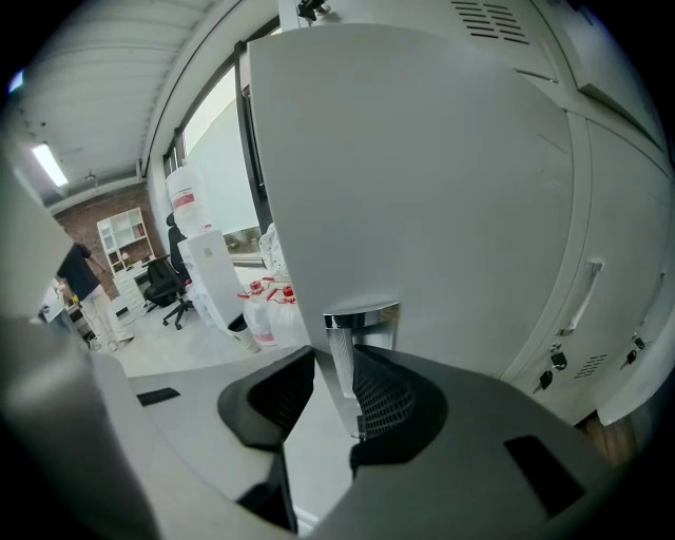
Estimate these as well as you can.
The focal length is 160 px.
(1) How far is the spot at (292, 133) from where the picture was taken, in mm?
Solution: ~69 mm
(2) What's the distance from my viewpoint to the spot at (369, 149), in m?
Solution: ~0.071 m
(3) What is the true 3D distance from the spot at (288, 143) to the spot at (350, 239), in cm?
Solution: ~6.3 cm
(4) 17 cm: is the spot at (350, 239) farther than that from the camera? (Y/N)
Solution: N
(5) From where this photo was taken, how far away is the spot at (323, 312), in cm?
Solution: ~9.6 cm
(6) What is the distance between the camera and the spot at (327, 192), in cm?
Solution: ~7.9 cm
